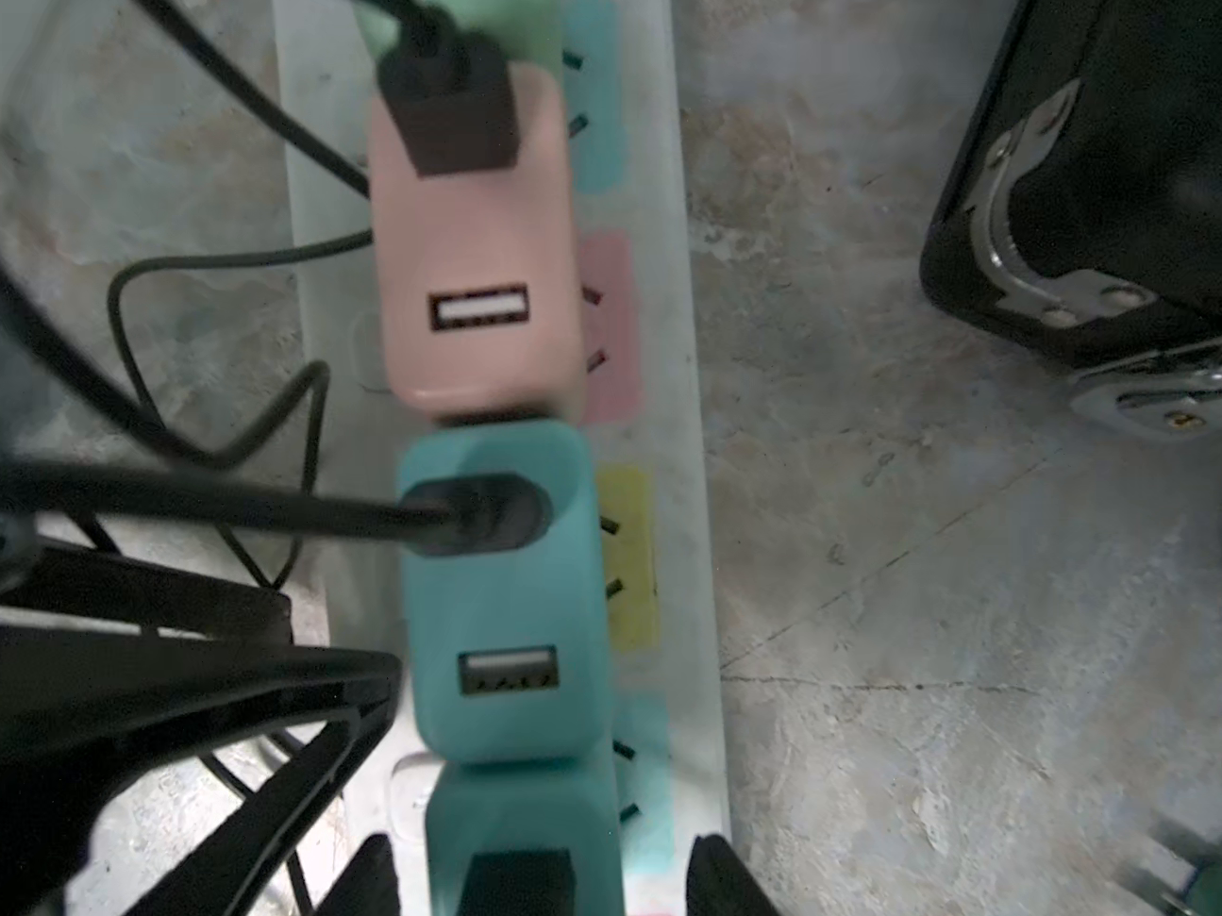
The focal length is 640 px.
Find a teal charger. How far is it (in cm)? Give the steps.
Position in the image: (511, 677)
Edge pixels: (403, 602), (603, 586)
Span in the image = sqrt((603 - 403)**2 + (602 - 586)**2) = 201 px
True span ~ 2.5 cm
Distance = focal length * true span / span in the image = 640 * 2.5 / 201 = 8.0 cm
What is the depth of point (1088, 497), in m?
0.152
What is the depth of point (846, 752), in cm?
15.4
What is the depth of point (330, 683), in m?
0.107
